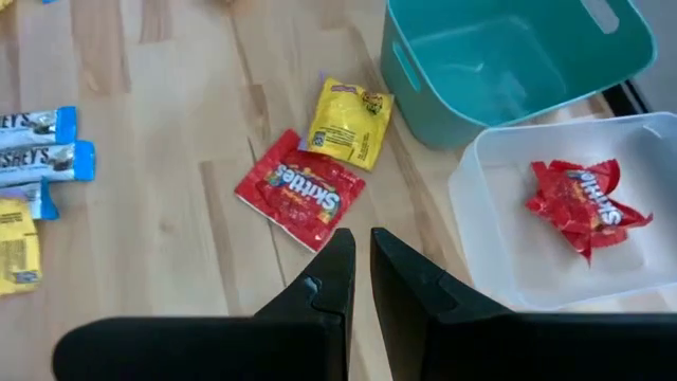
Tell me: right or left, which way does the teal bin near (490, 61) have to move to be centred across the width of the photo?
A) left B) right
A
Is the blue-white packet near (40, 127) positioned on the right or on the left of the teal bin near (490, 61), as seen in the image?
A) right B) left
B
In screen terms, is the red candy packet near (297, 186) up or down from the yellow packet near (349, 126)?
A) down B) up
A
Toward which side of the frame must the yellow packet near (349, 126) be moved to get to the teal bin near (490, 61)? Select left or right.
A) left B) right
B
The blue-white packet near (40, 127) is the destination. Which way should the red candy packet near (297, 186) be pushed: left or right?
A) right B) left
B
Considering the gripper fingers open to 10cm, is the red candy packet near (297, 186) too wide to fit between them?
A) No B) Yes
A
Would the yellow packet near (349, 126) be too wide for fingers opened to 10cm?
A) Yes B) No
B
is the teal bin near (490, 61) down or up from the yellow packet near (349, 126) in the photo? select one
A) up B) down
A
